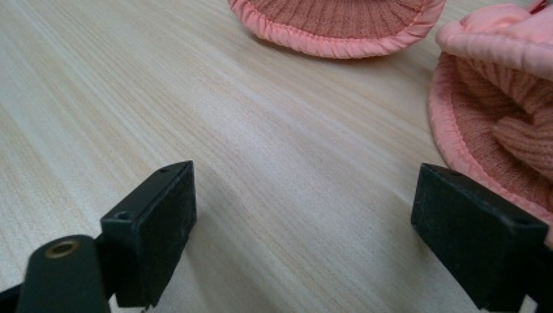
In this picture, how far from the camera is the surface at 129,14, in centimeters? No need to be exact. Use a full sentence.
The depth of the surface at 129,14 is 16 cm.
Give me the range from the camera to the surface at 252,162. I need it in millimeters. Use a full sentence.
Seen from the camera, the surface at 252,162 lies at a depth of 114 mm.
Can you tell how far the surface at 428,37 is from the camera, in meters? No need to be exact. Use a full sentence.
The camera is separated from the surface at 428,37 by 0.15 m.
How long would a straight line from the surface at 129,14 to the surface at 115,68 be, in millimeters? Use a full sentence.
The direct distance between the surface at 129,14 and the surface at 115,68 works out to 43 mm.
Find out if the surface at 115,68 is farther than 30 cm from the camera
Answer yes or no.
No.
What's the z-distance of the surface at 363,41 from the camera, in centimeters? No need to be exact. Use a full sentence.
The distance from the camera to the surface at 363,41 is 13 cm.
